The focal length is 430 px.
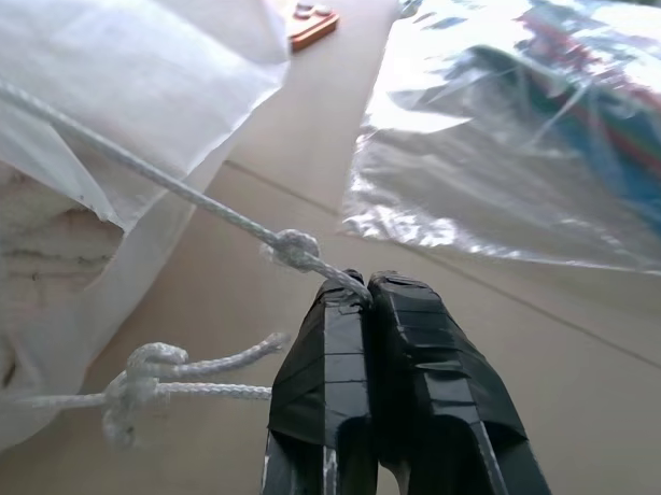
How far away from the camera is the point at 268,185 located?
0.748 feet

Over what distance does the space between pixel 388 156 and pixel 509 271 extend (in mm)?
95

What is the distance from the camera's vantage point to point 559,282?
0.658 ft

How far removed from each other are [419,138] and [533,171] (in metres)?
0.067

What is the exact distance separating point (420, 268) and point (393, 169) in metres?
0.070

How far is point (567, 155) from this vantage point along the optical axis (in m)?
0.245

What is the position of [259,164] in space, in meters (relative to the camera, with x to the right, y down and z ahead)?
(-0.040, -0.047, 0.239)

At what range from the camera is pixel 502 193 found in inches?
9.20

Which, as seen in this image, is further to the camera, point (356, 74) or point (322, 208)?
point (356, 74)

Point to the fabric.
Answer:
(33, 242)

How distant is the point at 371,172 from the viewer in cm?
24.1

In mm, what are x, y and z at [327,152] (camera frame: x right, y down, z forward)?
(-2, -56, 251)

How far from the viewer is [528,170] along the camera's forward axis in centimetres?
24.2

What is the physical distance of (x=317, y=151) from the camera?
0.251m

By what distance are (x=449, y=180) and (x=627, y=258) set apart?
0.094 meters

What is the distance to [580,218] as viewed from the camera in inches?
8.84

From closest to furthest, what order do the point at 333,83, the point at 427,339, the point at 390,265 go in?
the point at 427,339, the point at 390,265, the point at 333,83

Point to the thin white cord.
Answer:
(162, 181)

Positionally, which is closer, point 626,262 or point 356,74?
point 626,262
